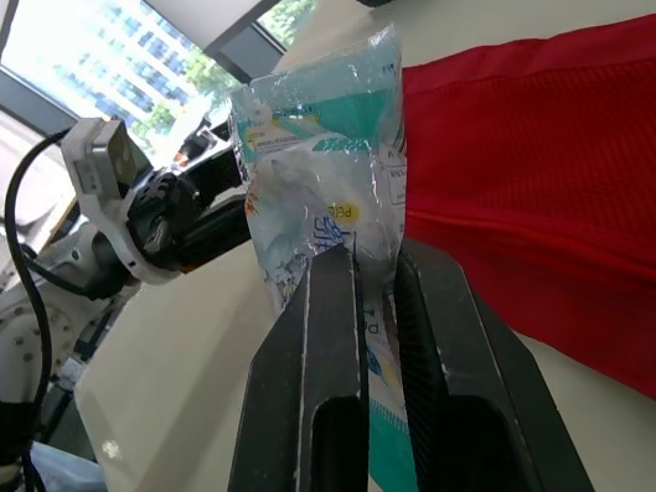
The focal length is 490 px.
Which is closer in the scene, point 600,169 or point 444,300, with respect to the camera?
point 444,300

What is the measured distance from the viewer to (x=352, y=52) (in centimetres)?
9.6

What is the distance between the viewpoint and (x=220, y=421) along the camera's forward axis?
36.5cm

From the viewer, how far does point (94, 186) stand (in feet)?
0.950

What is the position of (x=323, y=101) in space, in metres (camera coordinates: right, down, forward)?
(-0.001, -0.031, 0.102)

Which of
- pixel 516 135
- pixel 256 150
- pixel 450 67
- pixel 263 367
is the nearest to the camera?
pixel 263 367

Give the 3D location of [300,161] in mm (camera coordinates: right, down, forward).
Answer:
(-6, -18, 103)

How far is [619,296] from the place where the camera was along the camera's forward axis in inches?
7.29

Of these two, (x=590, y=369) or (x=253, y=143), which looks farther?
(x=590, y=369)

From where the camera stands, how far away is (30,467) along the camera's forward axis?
349 mm

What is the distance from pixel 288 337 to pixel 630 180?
20.2 centimetres

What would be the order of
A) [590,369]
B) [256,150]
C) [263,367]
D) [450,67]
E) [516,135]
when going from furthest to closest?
[450,67] → [516,135] → [590,369] → [256,150] → [263,367]

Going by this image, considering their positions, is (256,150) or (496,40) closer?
(256,150)

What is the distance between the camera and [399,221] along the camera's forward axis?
0.299 feet

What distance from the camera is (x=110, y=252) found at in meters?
0.324

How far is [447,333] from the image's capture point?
66 mm

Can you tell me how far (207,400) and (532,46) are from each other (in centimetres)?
35.2

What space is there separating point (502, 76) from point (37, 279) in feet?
1.125

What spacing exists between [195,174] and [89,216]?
0.252 ft

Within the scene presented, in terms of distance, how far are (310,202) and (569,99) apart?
218 millimetres

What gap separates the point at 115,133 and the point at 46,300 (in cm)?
12.7

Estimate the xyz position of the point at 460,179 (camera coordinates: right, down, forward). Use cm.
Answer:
(8.0, -4.1, 29.3)

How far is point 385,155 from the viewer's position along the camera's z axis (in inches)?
3.63
